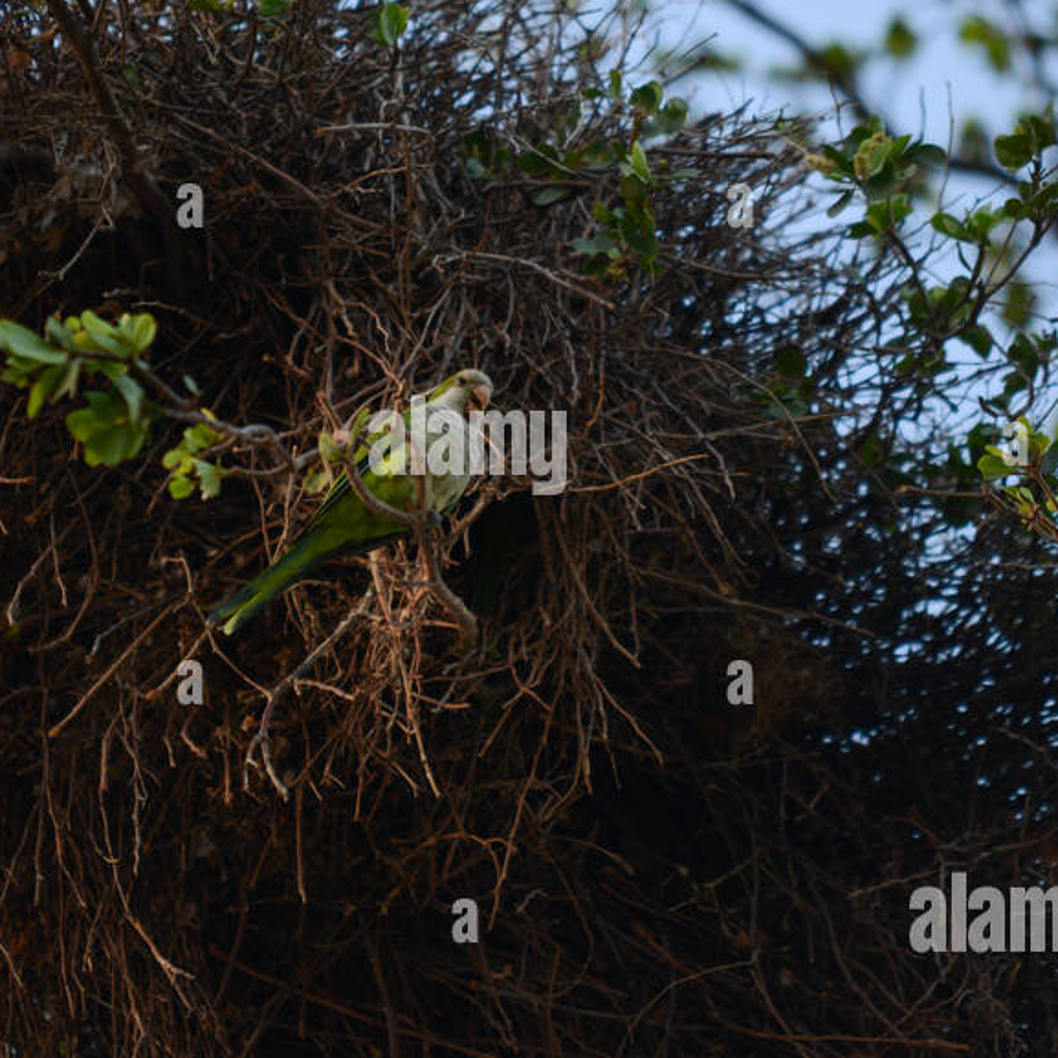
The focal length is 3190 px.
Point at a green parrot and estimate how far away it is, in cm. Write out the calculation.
Position in the image: (380, 484)
Opposite edges: (220, 631), (490, 391)
Apparent size = √((490 − 220)² + (631 − 391)²) = 361 px
True size ≈ 25.0 cm
Distance = focal length × true size / apparent size = 3190 × 25.0 / 361 = 220.9 cm
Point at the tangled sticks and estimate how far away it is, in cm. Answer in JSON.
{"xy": [378, 749], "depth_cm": 232.1}
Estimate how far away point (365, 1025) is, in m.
2.53
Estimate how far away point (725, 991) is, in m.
2.54
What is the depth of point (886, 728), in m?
2.64
